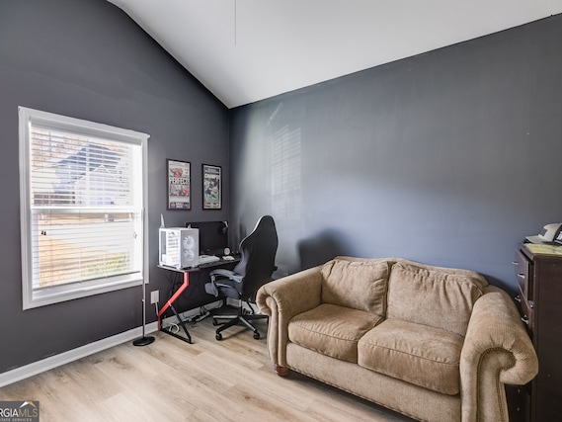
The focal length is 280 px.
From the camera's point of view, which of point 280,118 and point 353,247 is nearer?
point 353,247

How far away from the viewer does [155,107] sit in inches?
122

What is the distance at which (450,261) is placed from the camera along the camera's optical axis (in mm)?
2301

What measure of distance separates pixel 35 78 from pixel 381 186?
3.05m

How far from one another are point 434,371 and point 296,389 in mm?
996

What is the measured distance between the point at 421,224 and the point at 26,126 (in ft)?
10.9

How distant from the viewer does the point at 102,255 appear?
281 centimetres

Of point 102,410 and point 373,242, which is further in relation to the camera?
point 373,242

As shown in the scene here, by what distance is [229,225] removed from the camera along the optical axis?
13.0ft

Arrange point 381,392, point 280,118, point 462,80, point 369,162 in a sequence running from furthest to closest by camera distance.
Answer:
point 280,118 > point 369,162 > point 462,80 > point 381,392

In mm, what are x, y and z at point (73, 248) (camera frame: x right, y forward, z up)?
(-1870, 2615, -340)

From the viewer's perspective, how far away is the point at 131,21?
2895 millimetres

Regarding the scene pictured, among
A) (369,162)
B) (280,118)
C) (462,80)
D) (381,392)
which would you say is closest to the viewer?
(381,392)

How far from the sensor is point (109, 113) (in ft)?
9.01

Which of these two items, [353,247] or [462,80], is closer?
[462,80]

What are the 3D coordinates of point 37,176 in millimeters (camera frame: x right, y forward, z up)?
(-1996, 2386, 283)

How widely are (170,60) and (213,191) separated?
1563 millimetres

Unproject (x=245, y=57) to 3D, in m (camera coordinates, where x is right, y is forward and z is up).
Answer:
(-0.37, 2.97, 1.61)

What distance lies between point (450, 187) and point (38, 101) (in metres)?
3.44

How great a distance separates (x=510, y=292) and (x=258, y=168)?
2815 millimetres

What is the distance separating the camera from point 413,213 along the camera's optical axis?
2.47 metres

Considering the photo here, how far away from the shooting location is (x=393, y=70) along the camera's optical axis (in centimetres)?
255

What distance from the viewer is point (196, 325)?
3.20 meters
